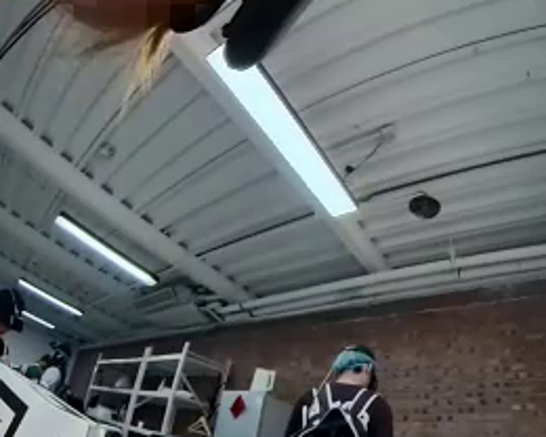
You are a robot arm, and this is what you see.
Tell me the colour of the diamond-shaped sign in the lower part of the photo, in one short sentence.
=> The diamond-shaped sign is red.
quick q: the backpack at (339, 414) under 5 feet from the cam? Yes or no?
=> Yes.
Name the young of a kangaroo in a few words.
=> A joey
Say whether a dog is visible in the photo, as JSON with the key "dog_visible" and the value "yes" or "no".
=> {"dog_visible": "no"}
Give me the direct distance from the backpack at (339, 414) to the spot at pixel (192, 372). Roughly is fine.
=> About 10 feet.
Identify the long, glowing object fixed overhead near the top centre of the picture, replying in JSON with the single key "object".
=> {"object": "ceiling light"}
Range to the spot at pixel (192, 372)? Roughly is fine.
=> About 12 feet.
